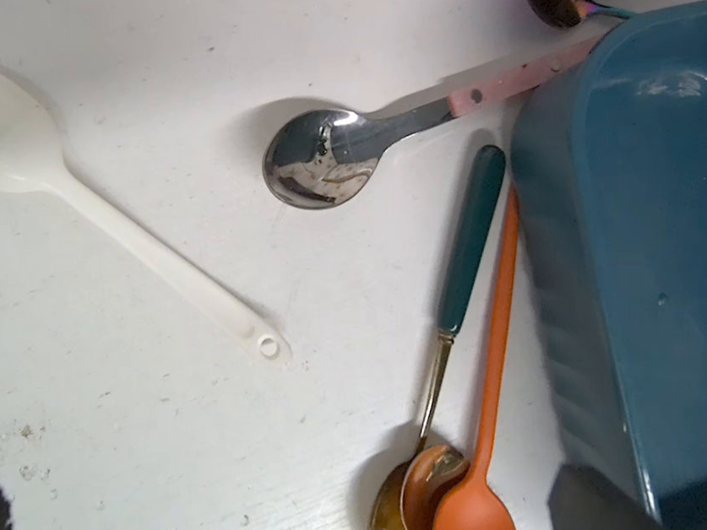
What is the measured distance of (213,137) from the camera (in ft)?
0.793

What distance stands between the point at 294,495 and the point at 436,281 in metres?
0.109

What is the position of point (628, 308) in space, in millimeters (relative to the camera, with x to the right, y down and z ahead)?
(132, 17, 302)

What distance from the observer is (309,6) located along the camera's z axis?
25.1 cm

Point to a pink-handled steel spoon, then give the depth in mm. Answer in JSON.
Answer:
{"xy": [316, 159], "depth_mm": 230}

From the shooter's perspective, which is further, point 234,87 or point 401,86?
point 401,86

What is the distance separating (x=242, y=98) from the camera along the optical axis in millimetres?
244

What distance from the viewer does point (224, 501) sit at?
25.4 centimetres

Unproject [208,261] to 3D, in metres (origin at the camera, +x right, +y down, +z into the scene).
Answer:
(-0.064, -0.002, 0.245)

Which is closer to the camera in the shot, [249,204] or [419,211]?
[249,204]

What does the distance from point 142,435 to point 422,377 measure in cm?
12.6

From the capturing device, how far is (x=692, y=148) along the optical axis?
311mm

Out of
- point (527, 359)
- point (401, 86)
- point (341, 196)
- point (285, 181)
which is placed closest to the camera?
point (285, 181)

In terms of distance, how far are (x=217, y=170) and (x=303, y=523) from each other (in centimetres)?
14.9

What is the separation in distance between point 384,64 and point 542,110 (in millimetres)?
72

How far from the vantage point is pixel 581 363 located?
25.7 centimetres

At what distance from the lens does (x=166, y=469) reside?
0.806 feet

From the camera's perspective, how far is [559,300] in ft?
0.865
